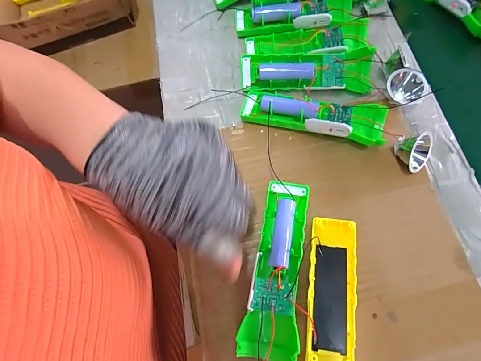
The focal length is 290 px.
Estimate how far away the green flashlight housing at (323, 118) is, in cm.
32.6
